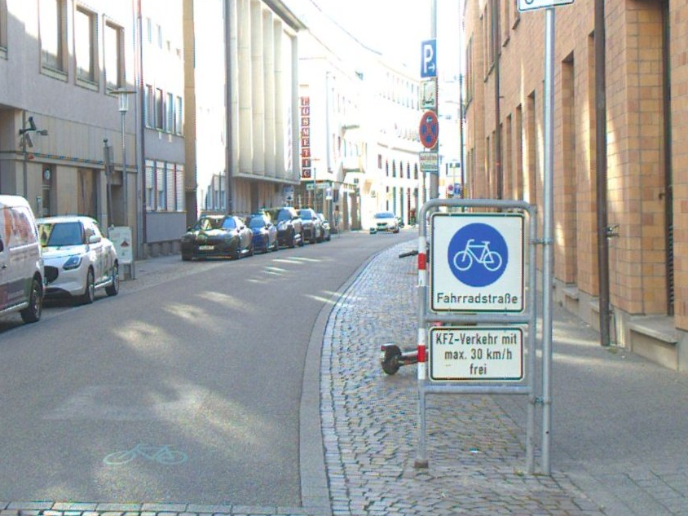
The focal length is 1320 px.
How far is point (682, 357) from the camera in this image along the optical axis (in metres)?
12.4

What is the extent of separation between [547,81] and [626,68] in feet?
28.5

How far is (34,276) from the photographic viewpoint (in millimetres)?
18739

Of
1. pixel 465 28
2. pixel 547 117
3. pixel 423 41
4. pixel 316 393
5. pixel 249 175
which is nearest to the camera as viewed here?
pixel 316 393

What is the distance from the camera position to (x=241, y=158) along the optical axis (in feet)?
206

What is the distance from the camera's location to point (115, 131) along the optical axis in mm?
39479

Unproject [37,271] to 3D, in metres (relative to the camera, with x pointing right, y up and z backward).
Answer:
(-4.43, -0.20, -18.80)

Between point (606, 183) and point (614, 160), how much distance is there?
649 mm

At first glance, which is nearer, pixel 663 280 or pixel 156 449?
pixel 156 449

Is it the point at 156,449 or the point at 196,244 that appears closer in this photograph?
the point at 156,449

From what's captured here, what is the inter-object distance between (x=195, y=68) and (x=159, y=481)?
4521 cm

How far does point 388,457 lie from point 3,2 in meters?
23.3

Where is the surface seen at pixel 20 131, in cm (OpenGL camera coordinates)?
(-768, 285, -3071)

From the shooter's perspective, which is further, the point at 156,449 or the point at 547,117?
the point at 547,117

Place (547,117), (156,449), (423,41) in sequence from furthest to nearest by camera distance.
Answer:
(547,117) > (423,41) > (156,449)

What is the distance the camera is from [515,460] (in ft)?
28.8

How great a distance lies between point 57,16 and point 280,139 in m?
39.5

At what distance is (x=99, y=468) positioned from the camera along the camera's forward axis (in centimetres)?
804

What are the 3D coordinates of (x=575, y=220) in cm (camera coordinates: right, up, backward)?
(341, 54, -1993)

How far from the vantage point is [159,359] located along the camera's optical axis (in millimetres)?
13574

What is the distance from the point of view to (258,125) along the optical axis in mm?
66399

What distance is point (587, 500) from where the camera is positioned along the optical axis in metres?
7.71

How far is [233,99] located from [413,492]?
171ft
